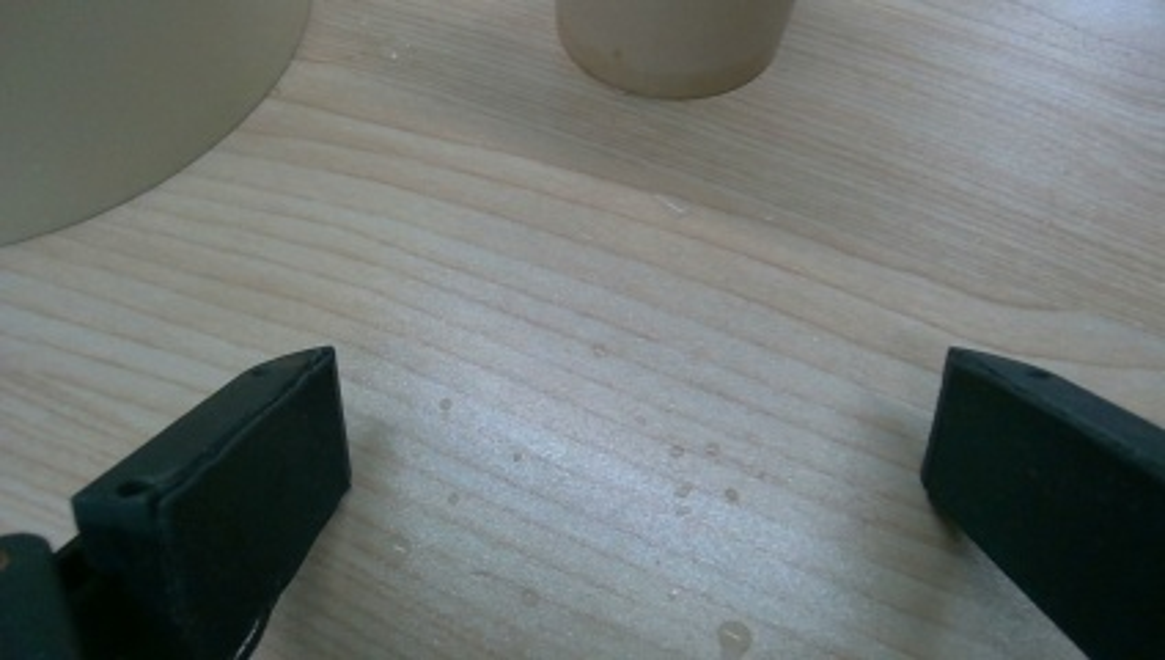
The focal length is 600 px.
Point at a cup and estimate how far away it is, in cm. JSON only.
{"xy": [674, 48], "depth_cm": 12.3}
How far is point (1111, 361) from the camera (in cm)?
10.7
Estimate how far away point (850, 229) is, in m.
0.119
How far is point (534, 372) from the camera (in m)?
0.106
